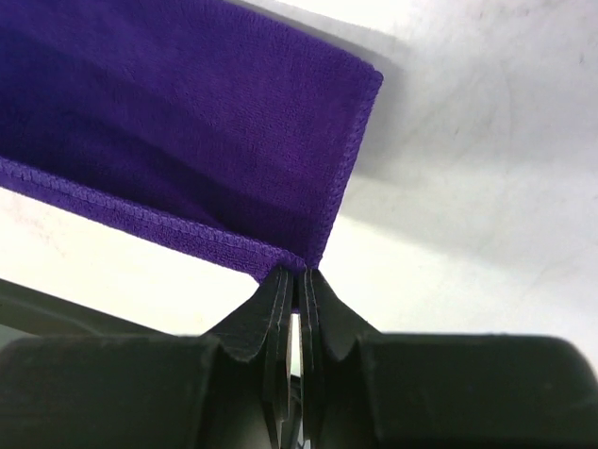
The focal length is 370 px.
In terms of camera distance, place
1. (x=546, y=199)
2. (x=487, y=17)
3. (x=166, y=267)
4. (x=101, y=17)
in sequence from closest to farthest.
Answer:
(x=487, y=17), (x=101, y=17), (x=546, y=199), (x=166, y=267)

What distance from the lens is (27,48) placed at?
0.168 metres

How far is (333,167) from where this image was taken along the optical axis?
0.562 feet

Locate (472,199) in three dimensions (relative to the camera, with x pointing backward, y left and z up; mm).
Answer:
(-185, -86, 12)

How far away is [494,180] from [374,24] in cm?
9.1

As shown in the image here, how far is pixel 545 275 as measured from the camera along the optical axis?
8.30 inches

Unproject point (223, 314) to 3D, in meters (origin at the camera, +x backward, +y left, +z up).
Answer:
(-0.327, 0.067, -0.079)

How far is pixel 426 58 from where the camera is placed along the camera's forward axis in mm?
143

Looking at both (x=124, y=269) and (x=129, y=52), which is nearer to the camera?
(x=129, y=52)

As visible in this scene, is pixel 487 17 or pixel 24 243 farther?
pixel 24 243

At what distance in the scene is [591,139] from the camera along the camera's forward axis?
15.1 cm

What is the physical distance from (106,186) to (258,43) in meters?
0.101

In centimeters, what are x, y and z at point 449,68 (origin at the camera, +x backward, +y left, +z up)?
(-14.3, -5.9, 6.1)

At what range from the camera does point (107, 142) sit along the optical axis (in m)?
0.181

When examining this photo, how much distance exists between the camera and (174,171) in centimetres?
18.4

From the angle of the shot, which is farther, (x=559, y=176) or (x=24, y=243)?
(x=24, y=243)

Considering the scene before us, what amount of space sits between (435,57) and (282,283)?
0.341ft

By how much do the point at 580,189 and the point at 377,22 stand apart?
119 millimetres

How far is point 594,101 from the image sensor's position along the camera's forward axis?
0.462ft

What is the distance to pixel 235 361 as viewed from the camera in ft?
0.135

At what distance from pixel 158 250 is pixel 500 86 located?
0.781ft

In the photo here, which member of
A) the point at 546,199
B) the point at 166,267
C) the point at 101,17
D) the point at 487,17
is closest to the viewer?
the point at 487,17

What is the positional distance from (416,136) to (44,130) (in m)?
0.178
